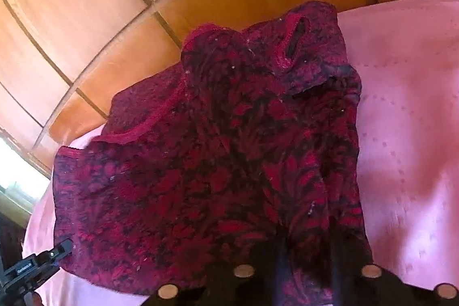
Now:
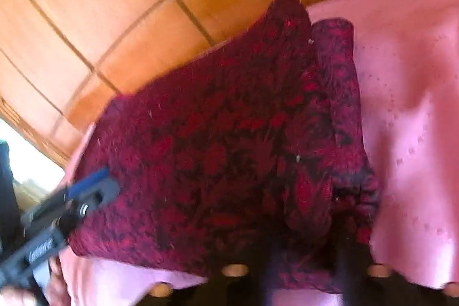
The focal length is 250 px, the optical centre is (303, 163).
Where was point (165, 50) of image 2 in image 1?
[142, 69]
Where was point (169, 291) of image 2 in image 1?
on the gripper
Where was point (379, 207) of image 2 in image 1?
hidden
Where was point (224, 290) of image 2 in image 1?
on the gripper
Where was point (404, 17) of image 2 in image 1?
[411, 49]
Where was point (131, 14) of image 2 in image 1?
[107, 29]
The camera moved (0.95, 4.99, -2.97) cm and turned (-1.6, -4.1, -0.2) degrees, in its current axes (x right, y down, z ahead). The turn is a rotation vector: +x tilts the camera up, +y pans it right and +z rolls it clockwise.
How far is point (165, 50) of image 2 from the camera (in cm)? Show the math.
Same point in image 1: (142, 69)
Lens distortion: too large to triangulate
Estimated depth ≈ 50.4 cm
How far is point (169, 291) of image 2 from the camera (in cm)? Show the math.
Same point in image 1: it moves with the camera, so can't triangulate
Estimated depth ≈ 6.7 cm
